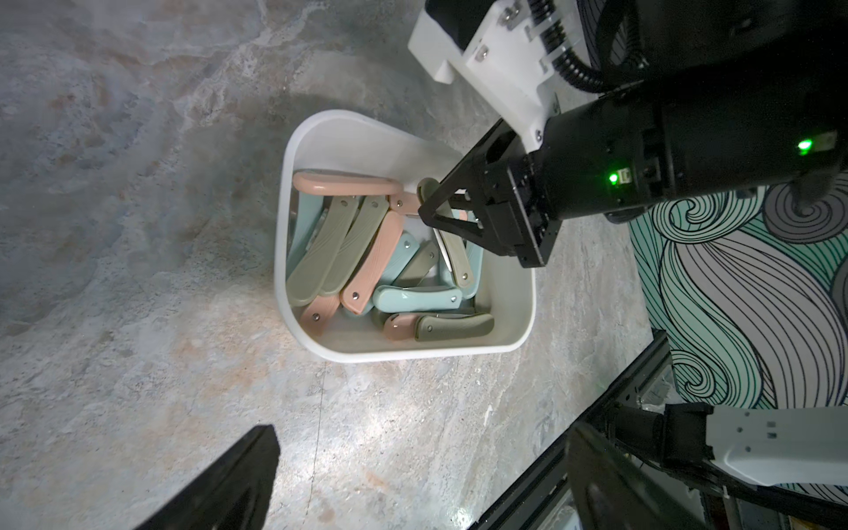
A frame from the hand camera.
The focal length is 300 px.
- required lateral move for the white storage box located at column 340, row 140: left
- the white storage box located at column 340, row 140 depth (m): 0.228
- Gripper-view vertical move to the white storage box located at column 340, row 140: up
